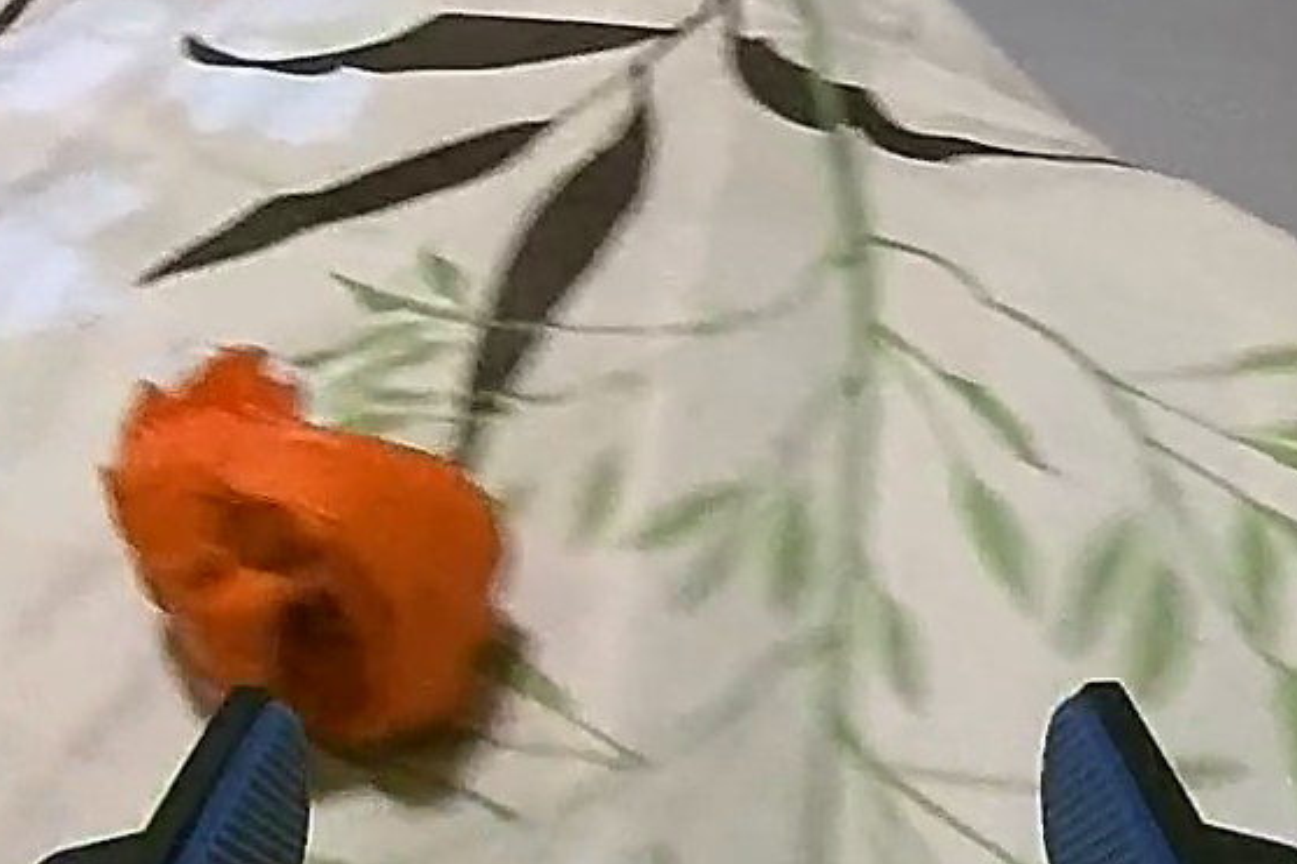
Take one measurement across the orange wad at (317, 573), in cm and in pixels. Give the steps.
True span ≈ 5.7 cm
Opposite edges: (112, 459), (493, 671)
Span in pixels = √((493 − 112)² + (671 − 459)²) = 436 px
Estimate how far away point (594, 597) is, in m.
0.197
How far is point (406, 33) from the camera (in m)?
0.342
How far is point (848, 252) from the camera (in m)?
0.247
